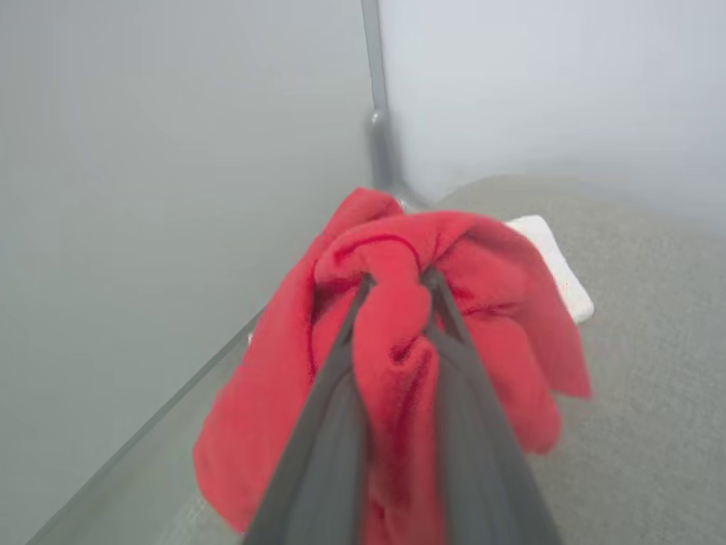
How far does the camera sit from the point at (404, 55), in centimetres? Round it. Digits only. 56
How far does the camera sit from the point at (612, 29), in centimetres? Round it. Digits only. 35
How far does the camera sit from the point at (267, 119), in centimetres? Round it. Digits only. 47
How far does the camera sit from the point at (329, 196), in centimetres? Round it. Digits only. 62
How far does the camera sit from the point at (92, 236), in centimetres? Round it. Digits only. 38
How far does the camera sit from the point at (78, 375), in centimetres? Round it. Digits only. 43
